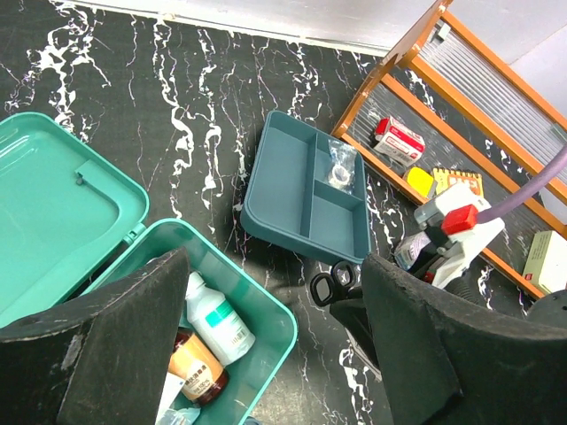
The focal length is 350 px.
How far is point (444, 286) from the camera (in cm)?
24.7
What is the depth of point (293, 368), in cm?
41.3
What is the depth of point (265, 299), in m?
0.309
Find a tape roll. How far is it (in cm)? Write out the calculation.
Position in the image: (339, 176)
Opposite edges: (329, 172), (349, 182)
Apparent size = sqrt((349 - 329)**2 + (182 - 172)**2) = 22 px
Real size ~ 3.2 cm
Depth = focal length * real size / apparent size = 350 * 3.2 / 22 = 50.9 cm
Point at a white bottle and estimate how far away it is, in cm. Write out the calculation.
Position in the image: (221, 328)
Opposite edges: (196, 330), (229, 305)
Apparent size = sqrt((229 - 196)**2 + (330 - 305)**2) = 41 px
Real size ~ 4.1 cm
Depth = focal length * real size / apparent size = 350 * 4.1 / 41 = 35.0 cm
